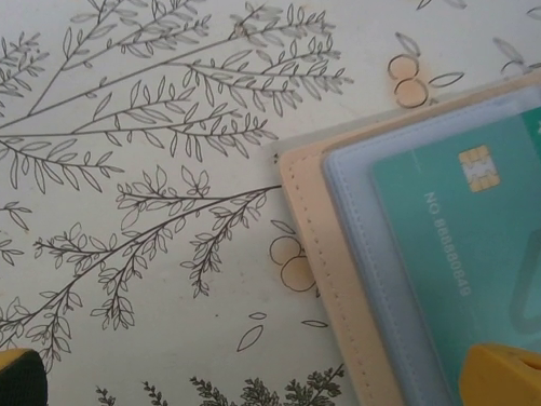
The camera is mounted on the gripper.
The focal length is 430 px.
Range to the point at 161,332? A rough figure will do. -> around 114 mm
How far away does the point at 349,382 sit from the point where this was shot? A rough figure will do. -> around 116 mm
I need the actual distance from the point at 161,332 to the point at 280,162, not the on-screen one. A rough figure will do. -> around 58 mm
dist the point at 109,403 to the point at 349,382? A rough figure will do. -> around 65 mm
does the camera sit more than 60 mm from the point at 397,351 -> yes
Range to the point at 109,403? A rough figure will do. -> around 111 mm
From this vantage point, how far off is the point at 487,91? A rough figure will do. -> around 128 mm
